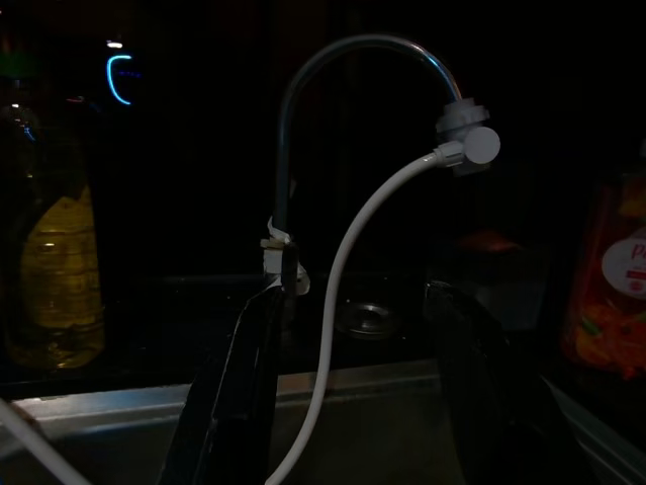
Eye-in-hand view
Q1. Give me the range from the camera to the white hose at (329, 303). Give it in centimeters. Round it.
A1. Somewhere near 37 centimeters.

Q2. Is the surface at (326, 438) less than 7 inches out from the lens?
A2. No

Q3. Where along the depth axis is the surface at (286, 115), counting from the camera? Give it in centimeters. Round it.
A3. Its depth is about 35 centimeters.

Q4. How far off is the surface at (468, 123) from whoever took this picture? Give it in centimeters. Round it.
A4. 31 centimeters, roughly.

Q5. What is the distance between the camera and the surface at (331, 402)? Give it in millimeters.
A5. The depth is 389 millimeters.

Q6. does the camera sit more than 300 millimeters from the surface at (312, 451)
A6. Yes

